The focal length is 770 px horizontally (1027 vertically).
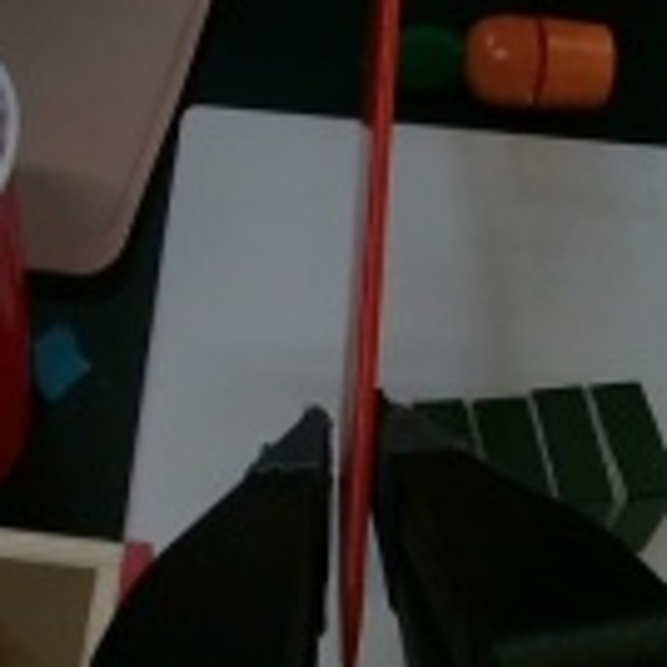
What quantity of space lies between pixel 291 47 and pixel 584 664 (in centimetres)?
34.6

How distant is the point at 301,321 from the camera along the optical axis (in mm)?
289

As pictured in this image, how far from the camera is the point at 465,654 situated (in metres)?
0.087

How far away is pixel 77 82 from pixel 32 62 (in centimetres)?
2.7

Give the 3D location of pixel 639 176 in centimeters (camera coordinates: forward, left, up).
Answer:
(33.9, -13.6, 5.2)

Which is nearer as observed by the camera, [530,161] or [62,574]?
[62,574]

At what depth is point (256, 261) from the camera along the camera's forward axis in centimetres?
30.3

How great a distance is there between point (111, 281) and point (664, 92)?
0.278 metres

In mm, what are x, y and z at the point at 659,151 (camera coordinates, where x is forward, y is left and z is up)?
(350, -150, 63)

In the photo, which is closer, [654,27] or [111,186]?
[111,186]

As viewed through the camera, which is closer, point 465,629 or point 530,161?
point 465,629

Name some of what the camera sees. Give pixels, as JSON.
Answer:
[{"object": "knife", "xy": [385, 121]}]

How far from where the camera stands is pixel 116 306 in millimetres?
296

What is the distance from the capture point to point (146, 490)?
0.250 m

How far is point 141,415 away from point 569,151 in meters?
0.209

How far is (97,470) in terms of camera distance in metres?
0.259

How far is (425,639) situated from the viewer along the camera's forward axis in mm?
114

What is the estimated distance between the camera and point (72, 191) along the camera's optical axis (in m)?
0.326
